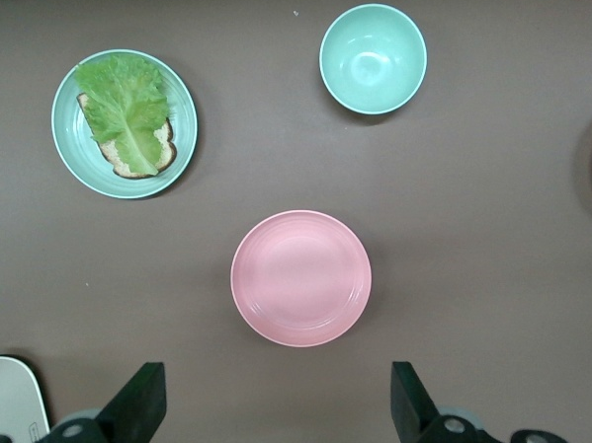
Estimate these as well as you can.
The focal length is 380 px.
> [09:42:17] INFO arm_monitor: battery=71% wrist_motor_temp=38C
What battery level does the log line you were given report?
The log line reports a battery level of 71%.
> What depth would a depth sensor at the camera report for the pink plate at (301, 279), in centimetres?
55.9
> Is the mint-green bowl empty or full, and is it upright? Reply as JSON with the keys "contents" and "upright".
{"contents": "empty", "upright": true}
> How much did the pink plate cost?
I can't tell the plate's price from a photo.
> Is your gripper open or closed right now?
It's open.
